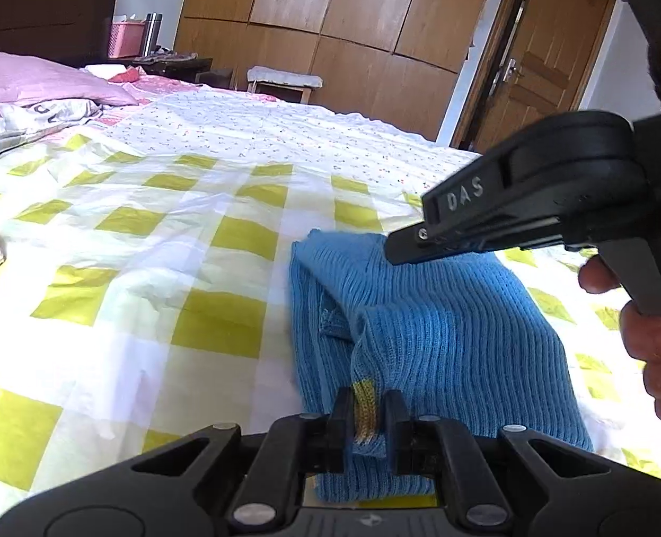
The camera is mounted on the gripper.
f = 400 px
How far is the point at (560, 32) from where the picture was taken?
215.4 cm or so.
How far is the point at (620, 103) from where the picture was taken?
211.5 cm or so.
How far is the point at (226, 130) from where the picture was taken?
72.2 cm or so.
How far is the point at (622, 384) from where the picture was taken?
29.8 cm or so.
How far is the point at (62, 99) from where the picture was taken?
59.7 cm or so.
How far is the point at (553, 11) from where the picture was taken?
206.1 cm or so.
